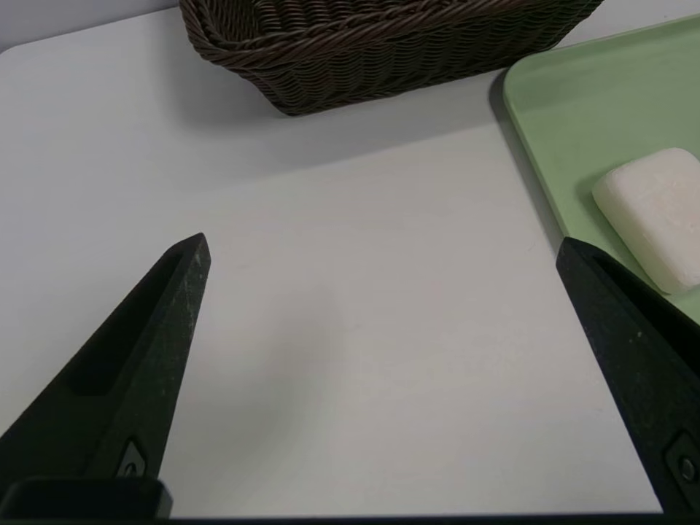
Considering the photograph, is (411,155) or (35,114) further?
(35,114)

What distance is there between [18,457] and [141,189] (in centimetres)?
33.4

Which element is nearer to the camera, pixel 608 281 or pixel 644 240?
pixel 608 281

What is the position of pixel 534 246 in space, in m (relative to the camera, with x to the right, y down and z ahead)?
(0.123, -0.010, 0.312)

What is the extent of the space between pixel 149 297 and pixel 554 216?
290 millimetres

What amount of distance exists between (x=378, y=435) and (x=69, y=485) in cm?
23.6

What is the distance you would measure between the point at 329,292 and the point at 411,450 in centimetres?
11.1

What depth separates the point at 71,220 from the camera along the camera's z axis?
1.182ft

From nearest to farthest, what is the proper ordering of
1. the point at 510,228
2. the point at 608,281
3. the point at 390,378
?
the point at 608,281 → the point at 390,378 → the point at 510,228

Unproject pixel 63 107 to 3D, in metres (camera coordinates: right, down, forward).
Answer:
(-0.251, -0.136, 0.408)

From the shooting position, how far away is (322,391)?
0.948ft

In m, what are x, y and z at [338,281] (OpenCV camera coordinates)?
(-0.007, 0.013, 0.317)

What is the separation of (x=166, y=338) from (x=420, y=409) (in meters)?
0.215

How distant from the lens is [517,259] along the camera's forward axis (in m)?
0.310

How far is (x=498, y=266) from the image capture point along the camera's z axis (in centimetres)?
30.9

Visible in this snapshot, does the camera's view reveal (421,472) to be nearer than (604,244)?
Yes

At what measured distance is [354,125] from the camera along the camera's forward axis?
367mm

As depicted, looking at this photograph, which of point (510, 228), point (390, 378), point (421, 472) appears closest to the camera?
point (421, 472)

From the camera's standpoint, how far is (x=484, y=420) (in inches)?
10.73

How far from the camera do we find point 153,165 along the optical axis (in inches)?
14.66

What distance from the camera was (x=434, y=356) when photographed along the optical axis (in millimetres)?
290

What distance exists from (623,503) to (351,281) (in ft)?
0.650

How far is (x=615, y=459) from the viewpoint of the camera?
25.7cm
